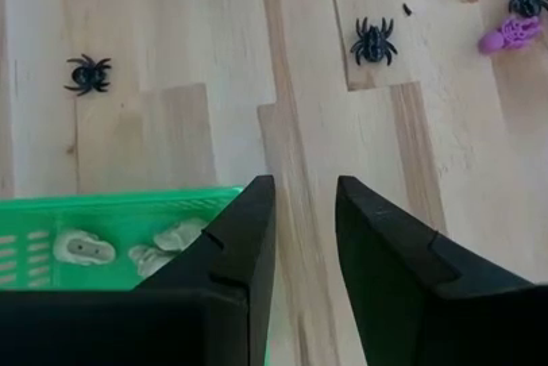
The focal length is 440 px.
A person facing the same way as the camera: which side of the purple skeleton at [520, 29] is the glossy black spider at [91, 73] on for them, right or left? Return JSON. Answer: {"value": "left"}
Should a person facing the camera turn left to look at the purple skeleton? Return JSON. Answer: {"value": "yes"}
To set a sponge in the same half of the image as the glossy black spider, should the robot put it in the right or left half? Return JSON. Answer: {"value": "left"}
